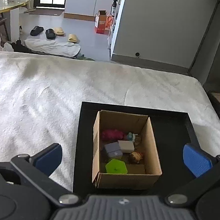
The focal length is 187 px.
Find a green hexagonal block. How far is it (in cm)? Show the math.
Pixel: (115, 166)
Edge pixels: (105, 166), (126, 166)
Apparent size = 126 - 105 = 21 px
Physical size: about 5.4 cm
Distance = focal length * physical size / apparent size = 187 * 5.4 / 21 = 48.1 cm
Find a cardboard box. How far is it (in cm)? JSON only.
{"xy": [127, 148], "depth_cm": 54.4}
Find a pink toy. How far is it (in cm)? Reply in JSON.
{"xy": [110, 133], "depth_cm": 56.4}
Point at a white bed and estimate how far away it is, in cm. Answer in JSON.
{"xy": [13, 95], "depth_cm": 65.9}
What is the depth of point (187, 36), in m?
1.881
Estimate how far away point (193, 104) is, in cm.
85.1
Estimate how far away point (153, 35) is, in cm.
187.1
